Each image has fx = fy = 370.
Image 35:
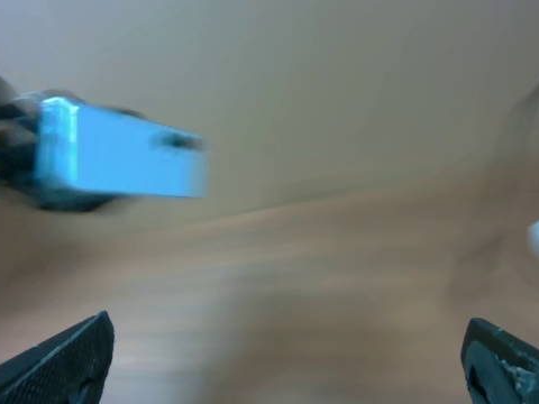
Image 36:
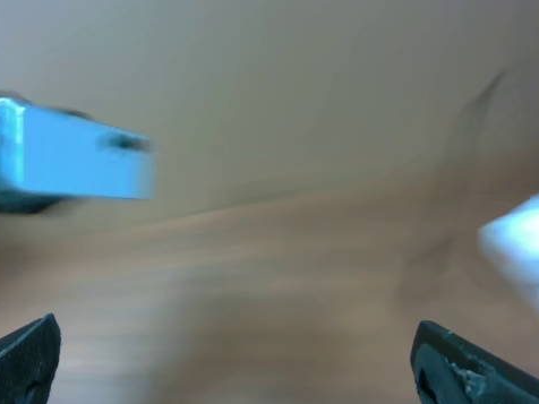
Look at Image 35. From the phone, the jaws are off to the right as seen in the photo.
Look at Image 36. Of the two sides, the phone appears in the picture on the left.
